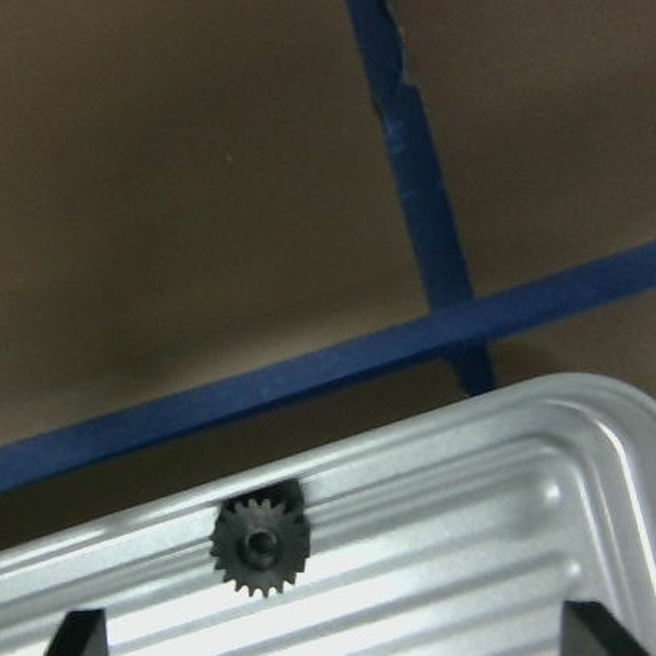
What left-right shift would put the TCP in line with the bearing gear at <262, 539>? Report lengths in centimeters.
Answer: 1.4 cm to the left
